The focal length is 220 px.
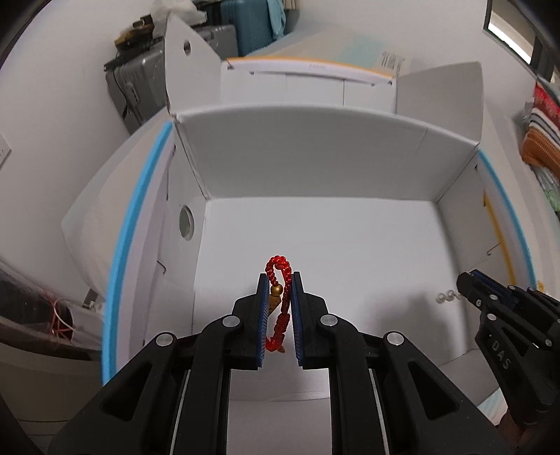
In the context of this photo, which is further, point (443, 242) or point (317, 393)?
point (443, 242)

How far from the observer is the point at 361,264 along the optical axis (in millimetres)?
215

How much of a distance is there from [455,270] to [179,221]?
327 mm

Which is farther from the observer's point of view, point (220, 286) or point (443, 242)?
point (443, 242)

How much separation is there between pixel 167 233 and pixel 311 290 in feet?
0.460

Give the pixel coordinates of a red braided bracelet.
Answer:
[280,298]

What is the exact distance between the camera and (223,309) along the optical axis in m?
0.193

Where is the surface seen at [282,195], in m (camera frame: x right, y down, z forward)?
(0.005, -0.041, 0.251)

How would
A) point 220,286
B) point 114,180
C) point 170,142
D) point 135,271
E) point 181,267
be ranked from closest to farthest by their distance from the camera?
point 135,271 → point 170,142 → point 181,267 → point 220,286 → point 114,180

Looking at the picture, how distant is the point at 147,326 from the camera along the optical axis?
0.362 feet

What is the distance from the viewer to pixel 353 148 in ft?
0.618

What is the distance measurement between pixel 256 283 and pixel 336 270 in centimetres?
8.2

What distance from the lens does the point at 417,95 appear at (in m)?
0.263

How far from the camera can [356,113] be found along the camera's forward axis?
0.507 ft

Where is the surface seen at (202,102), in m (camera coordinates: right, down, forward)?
(-0.091, -0.154, 0.215)

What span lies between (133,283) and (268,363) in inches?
5.36

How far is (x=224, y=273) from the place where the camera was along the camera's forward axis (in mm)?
210

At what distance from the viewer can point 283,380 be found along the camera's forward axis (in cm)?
16.2

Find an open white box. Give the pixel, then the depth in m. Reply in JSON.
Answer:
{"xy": [315, 157], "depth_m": 0.200}
